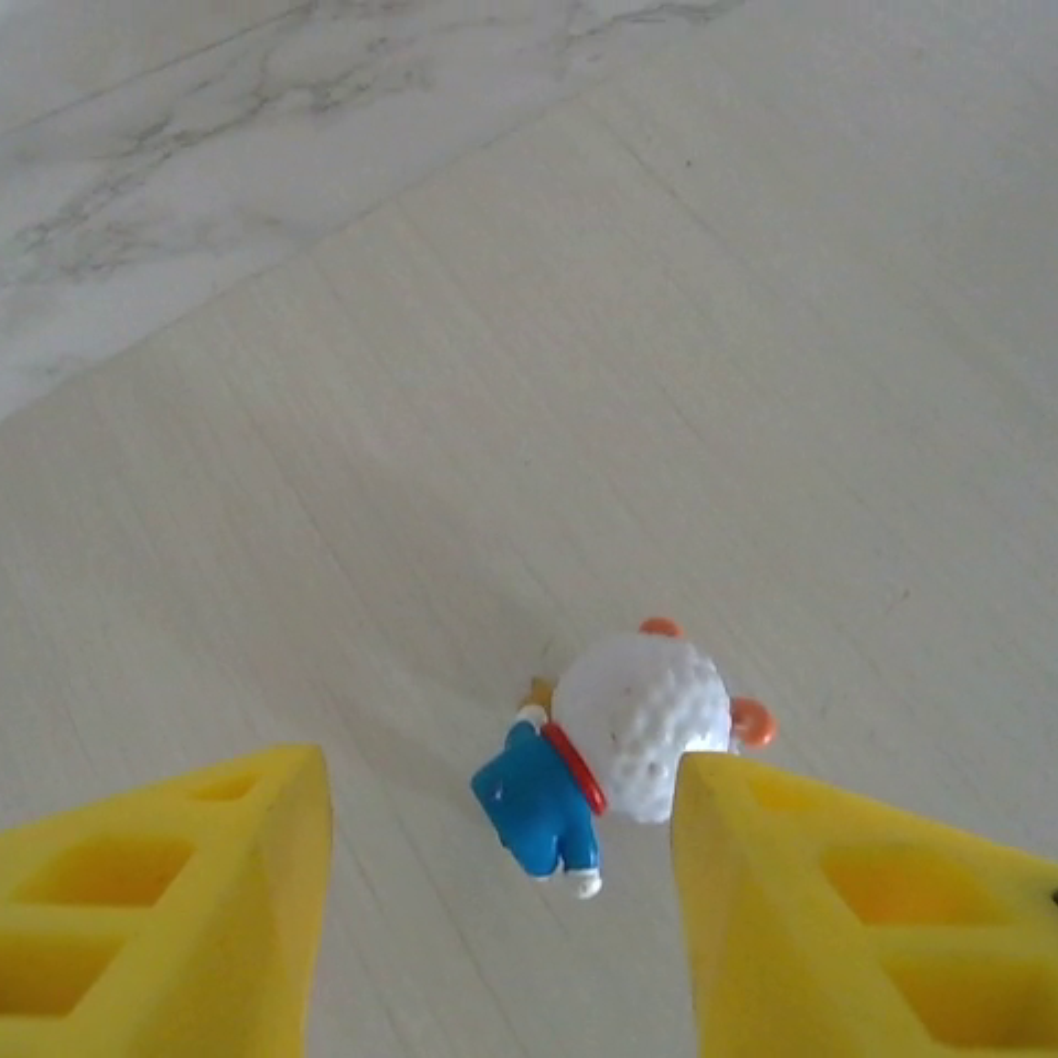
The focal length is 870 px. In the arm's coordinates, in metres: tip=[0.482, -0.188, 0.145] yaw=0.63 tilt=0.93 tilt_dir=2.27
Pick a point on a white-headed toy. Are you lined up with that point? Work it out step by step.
White-headed toy: at (642, 699)
Going straight down, the gripper lands at: (526, 823)
Gap right in the picture ≈ 0.017 m
Gap up in the picture ≈ 0.017 m
Picture right, in the arm's axes = (cos(yaw), sin(yaw)) = (cos(0.63), sin(0.63)) = (0.808, 0.589)
Picture up, in the arm's axes = (-sin(yaw), cos(yaw)) = (-0.589, 0.808)
Move = gap right · picture right + gap up · picture up = 0.017 · (0.808, 0.589) + 0.017 · (-0.589, 0.808) = (0.004, 0.024) m
New position = tip + move = (0.482, -0.188) + (0.004, 0.024) = (0.486, -0.164) m
Distance to move = √(0.004² + 0.024²) = 0.024 m
Lined up (within 0.02 m)? 0.024 ≥ 0.02, so no
